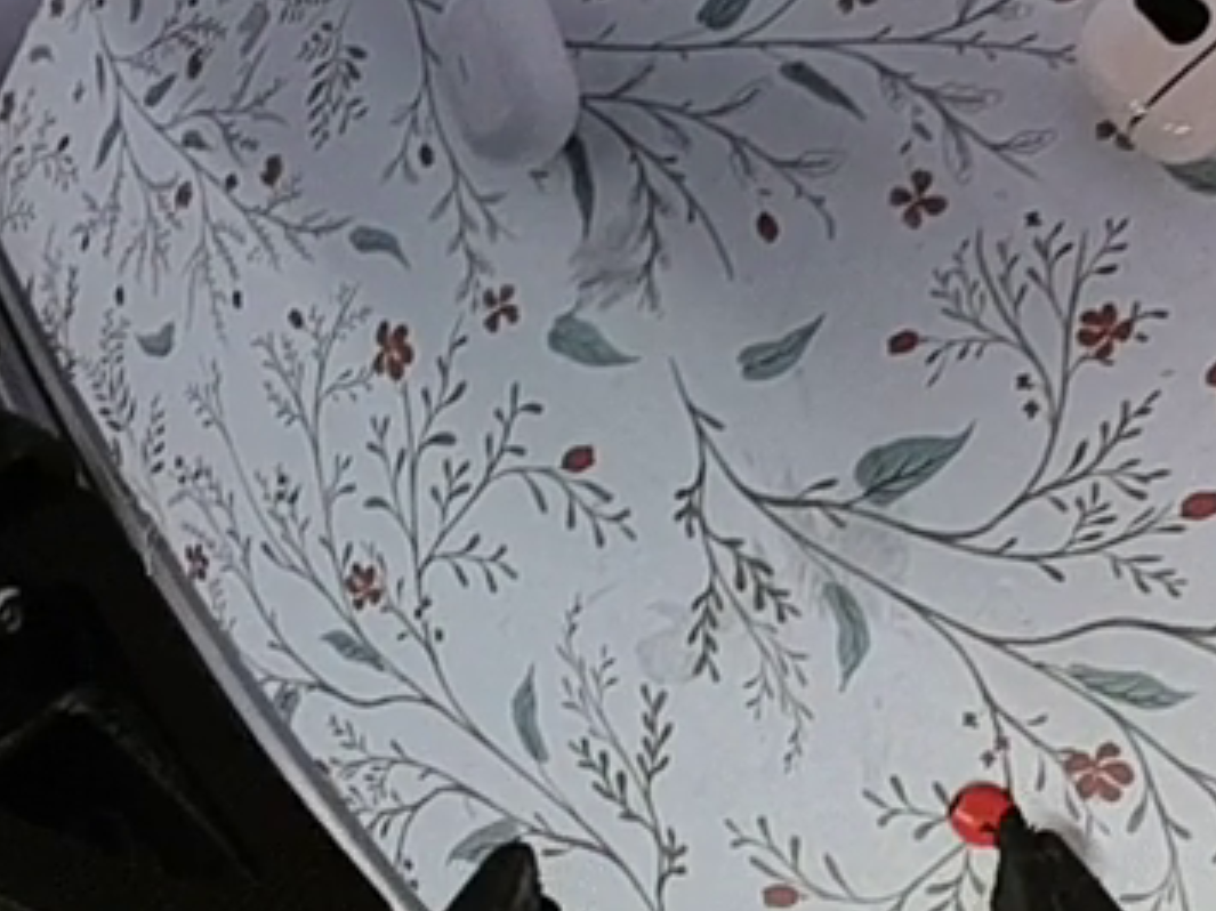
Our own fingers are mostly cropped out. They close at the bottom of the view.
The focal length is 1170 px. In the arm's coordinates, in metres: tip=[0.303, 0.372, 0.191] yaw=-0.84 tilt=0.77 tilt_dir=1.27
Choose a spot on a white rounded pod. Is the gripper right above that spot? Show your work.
White rounded pod: pixel (1200, 46)
Going straight down, the gripper lands at: (1122, 652)
Gap right in the image ~ 0.032 m
Gap up in the image ~ 0.131 m
Image right, in the arm's axes = (cos(yaw), sin(yaw)) = (cos(-0.84), sin(-0.84)) = (0.667, -0.745)
Image up, in the arm's axes = (-sin(yaw), cos(yaw)) = (0.745, 0.667)
Move = gap right * image right + gap up * image up = 0.032 * (0.667, -0.745) + 0.131 * (0.745, 0.667) = (0.119, 0.064) m
New position = tip + move = (0.303, 0.372) + (0.119, 0.064) = (0.422, 0.436) m
Distance to move = sqrt(0.119**2 + 0.064**2) = 0.135 m
Lined up (within 0.02 m)? 0.135 >= 0.02, so no
